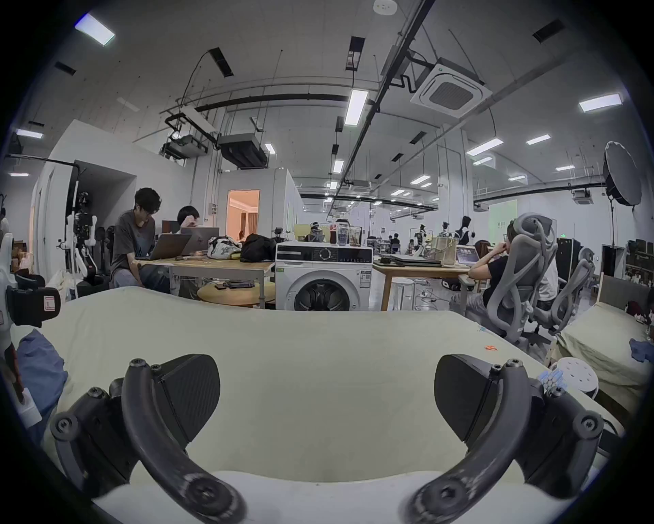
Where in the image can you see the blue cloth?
(38,366)

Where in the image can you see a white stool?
(574, 376)

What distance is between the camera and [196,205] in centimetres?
479.4

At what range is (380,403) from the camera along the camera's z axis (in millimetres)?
314

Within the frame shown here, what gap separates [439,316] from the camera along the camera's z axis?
791 mm

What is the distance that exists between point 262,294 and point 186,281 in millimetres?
808

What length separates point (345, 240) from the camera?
1.237 m

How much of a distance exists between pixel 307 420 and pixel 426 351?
0.412m

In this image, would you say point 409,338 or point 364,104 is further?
point 364,104

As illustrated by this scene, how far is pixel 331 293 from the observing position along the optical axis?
120.9cm

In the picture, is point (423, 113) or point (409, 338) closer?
point (409, 338)

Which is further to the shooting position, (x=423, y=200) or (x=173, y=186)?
(x=423, y=200)

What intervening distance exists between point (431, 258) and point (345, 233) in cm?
67.3

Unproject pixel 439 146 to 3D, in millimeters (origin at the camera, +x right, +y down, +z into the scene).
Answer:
(3915, -3989, 5198)

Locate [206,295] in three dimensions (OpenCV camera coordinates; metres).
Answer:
(-0.949, 0.262, 1.322)

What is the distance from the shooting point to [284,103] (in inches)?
177.14

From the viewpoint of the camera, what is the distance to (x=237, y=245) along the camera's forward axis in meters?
1.195

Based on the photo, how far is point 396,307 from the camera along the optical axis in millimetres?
2248

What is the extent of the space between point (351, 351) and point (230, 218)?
21.320 ft
